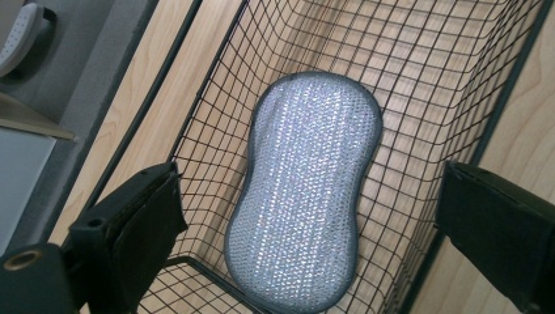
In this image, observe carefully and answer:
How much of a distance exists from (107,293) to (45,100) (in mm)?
1574

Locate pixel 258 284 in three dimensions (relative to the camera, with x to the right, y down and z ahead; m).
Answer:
(-0.014, 0.090, 0.200)

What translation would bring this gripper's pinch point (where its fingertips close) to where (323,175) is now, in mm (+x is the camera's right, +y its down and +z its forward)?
(23, 6, 85)

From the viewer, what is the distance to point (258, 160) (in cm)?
21.7

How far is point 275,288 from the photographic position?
0.641 feet

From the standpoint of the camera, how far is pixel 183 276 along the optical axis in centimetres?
25.4

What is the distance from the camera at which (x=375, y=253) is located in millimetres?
201

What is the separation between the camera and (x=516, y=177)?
0.583 ft

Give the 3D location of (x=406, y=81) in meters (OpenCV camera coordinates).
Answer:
(0.095, -0.056, 0.210)

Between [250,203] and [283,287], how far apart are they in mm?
63

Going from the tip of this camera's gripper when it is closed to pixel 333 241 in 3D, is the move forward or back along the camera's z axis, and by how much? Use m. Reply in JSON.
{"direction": "forward", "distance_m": 0.077}

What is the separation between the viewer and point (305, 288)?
7.44 inches

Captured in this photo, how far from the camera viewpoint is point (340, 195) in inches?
7.65

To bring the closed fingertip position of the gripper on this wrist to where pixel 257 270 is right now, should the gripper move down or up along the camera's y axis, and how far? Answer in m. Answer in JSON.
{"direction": "down", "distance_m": 0.073}

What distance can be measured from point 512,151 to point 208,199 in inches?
9.02

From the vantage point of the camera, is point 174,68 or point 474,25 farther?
point 174,68

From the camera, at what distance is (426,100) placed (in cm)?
20.3

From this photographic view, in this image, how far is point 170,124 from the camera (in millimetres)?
286

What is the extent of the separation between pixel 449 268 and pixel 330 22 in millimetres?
204

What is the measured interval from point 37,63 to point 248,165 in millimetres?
1600

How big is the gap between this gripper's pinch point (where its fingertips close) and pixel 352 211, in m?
0.095

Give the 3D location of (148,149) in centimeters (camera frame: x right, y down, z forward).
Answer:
(-13.3, -0.8, 29.2)

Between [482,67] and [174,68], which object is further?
[174,68]

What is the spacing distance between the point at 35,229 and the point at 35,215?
0.068 meters

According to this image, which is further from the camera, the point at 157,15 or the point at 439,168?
the point at 157,15

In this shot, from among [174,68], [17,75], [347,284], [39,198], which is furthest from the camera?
[17,75]

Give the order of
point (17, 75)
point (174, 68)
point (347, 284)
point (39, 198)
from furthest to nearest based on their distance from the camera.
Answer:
point (17, 75)
point (39, 198)
point (174, 68)
point (347, 284)
